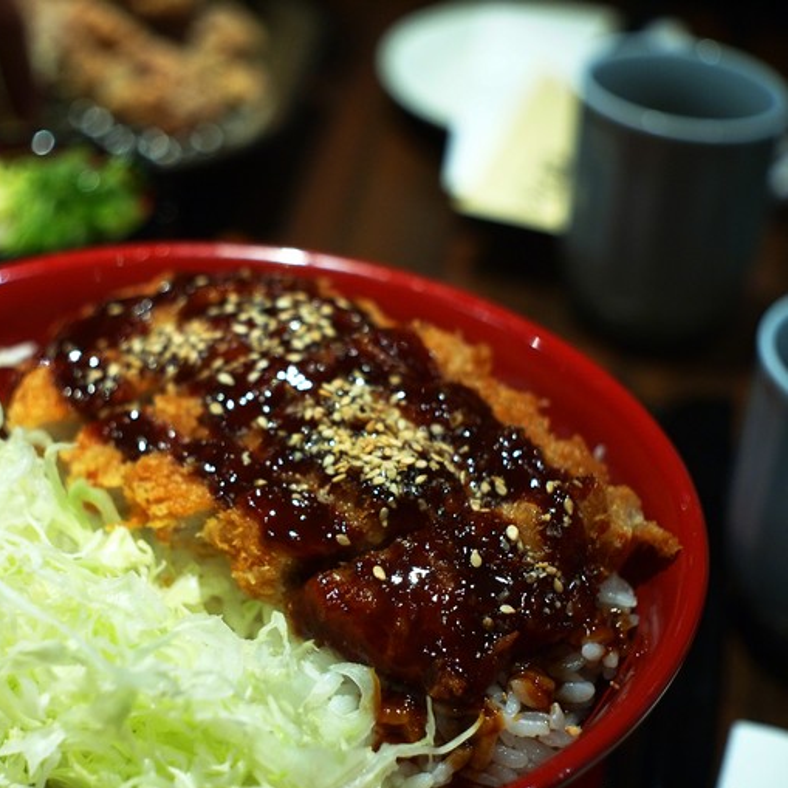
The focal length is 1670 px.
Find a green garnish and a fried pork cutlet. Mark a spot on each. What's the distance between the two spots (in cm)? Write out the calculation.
Green garnish: pixel (45, 200), depth ~ 54.6 cm
Fried pork cutlet: pixel (347, 471), depth ~ 31.3 cm
Offset across the image ~ 12.9 cm
Depth offset = 54.6 - 31.3 = 23.3 cm
Distance = sqrt(offset across the image**2 + depth offset**2) = sqrt(12.9**2 + 23.3**2) = 26.6 cm
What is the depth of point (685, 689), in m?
0.374
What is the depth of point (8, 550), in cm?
30.8
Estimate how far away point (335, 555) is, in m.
0.310
